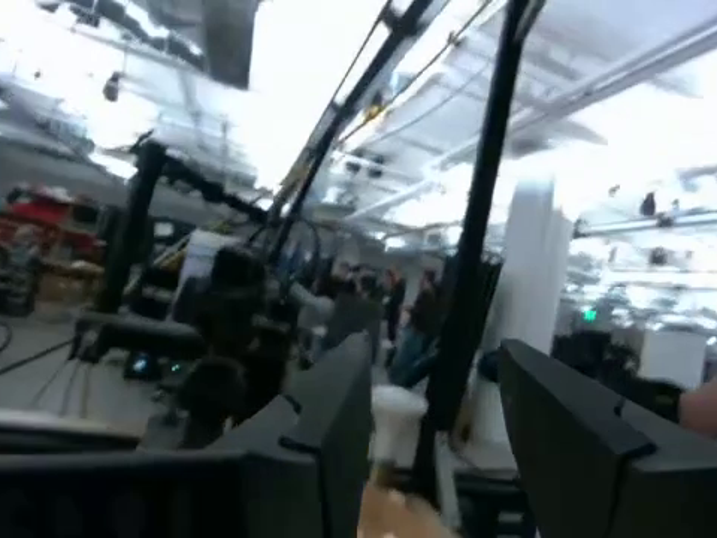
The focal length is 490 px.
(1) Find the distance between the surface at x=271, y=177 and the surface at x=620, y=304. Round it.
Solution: 11 ft
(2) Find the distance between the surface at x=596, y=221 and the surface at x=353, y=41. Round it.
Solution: 9 ft
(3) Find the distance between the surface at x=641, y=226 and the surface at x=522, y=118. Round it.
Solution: 5 ft
